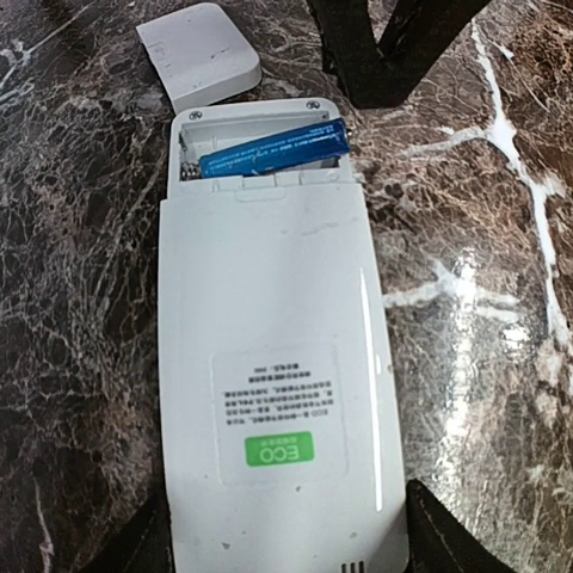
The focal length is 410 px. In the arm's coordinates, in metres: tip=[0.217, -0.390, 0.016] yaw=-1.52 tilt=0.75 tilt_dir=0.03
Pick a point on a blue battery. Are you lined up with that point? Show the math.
Blue battery: at (318, 142)
Where the gripper would land if it went straight down: (292, 505)
Error right in the picture ≈ 0.009 m
Error up in the picture ≈ 0.092 m
Picture right, in the arm's axes = (cos(yaw), sin(yaw)) = (cos(-1.52), sin(-1.52)) = (0.051, -0.999)
Picture up, in the arm's axes = (-sin(yaw), cos(yaw)) = (0.999, 0.051)
Move = error right × picture right + error up × picture up = 0.009 × (0.051, -0.999) + 0.092 × (0.999, 0.051) = (0.092, -0.004) m
Target = tip + move = (0.217, -0.390) + (0.092, -0.004) = (0.309, -0.394) m
Distance to move = √(0.092² + (-0.004)²) = 0.092 m
Lined up (within 0.02 m)? 0.092 ≥ 0.02, so no
